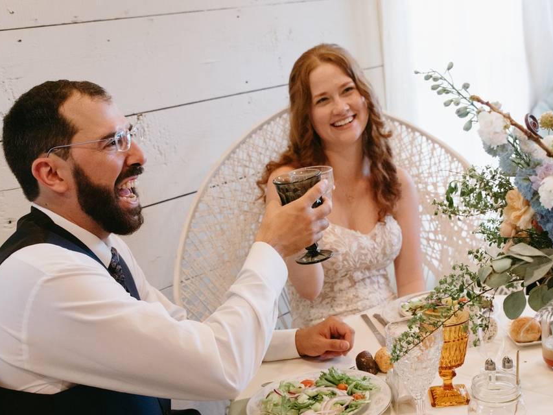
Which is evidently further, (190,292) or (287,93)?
(287,93)

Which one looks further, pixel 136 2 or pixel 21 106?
pixel 136 2

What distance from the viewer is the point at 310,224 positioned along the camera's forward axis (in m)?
1.51

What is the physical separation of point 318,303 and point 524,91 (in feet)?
5.07

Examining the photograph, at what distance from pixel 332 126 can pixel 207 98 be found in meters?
0.50

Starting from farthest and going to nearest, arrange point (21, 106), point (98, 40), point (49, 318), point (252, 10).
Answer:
1. point (252, 10)
2. point (98, 40)
3. point (21, 106)
4. point (49, 318)

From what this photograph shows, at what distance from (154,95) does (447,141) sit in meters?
1.47

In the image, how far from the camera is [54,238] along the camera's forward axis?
4.66 feet

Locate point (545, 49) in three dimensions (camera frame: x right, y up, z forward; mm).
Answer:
(1242, 729, 3141)

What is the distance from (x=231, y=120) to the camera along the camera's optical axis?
2642 mm

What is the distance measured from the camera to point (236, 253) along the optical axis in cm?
235

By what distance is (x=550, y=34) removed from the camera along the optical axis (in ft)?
10.3

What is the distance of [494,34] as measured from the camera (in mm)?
3125

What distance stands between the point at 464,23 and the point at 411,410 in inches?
89.8

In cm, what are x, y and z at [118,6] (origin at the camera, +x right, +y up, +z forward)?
(-54, 69, 232)

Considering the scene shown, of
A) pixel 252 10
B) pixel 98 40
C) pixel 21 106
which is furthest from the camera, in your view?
pixel 252 10

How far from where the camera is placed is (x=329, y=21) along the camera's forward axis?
299cm

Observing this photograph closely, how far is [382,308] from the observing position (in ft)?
6.02

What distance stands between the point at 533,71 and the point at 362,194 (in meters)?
1.25

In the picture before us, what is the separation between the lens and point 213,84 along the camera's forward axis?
2577mm

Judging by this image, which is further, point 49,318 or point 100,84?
point 100,84

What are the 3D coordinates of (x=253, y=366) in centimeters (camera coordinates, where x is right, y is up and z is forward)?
(-5, -32, 138)

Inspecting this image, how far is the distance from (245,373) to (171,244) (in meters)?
1.20
